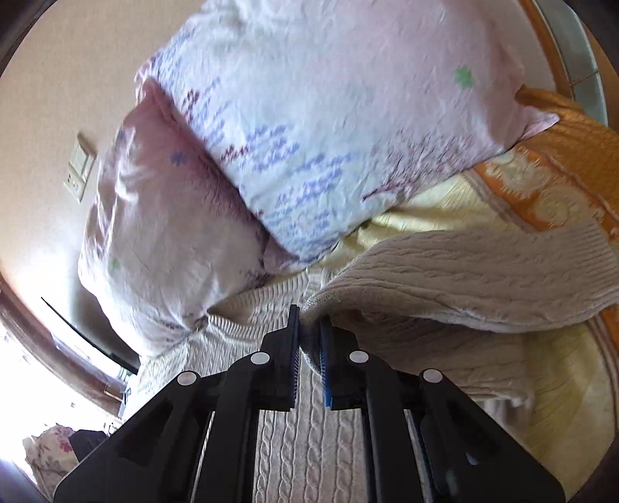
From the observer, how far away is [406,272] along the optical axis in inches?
4.27

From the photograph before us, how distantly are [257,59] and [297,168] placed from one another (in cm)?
12.4

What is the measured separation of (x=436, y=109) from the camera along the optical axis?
0.164 m

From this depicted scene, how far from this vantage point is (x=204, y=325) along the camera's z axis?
353mm

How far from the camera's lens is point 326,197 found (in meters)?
0.254

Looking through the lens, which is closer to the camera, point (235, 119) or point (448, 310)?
point (448, 310)

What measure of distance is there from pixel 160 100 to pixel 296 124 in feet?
0.787

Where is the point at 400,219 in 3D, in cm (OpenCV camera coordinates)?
(10.0, -3.5, 24.9)

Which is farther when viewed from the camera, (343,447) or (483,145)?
(483,145)

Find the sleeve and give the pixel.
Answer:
[464,271]

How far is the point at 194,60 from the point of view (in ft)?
0.600

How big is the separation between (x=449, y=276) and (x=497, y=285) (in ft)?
0.086

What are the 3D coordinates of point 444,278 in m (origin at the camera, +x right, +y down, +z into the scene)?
(0.064, 0.013, 0.099)

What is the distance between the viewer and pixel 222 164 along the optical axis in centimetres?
26.4

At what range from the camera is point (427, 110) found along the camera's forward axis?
0.167 metres

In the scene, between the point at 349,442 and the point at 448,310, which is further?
the point at 349,442

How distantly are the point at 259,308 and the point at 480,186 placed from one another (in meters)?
0.304

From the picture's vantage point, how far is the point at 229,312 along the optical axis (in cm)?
33.4
